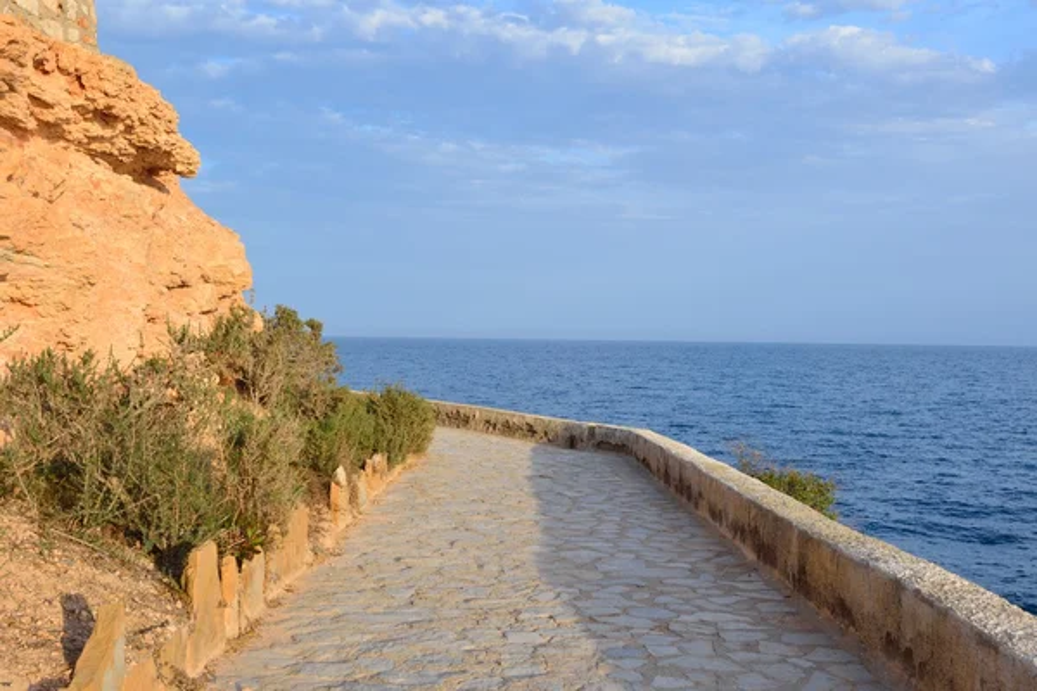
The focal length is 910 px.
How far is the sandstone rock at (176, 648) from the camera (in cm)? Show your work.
Endpoints: (183, 626), (179, 670)
True size ≈ 21.4 cm
Size in pixels = √((183 - 179)² + (670 - 626)²) = 44 px
Distance from the camera = focal length × true size / size in pixels = 910 × 21.4 / 44 = 442.6 cm
